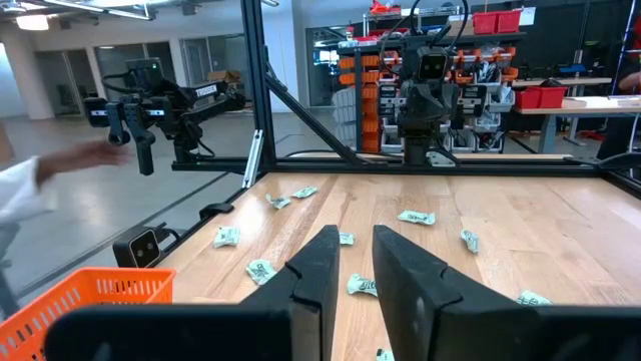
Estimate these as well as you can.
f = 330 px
What three-part shift, in the hand's frame, reaches the orange basket at [96, 285]? Use a full sentence.
To land the fingertips on the orange basket at [96, 285], translate the gripper 23.8 cm to the left, 15.2 cm down and 17.0 cm forward.

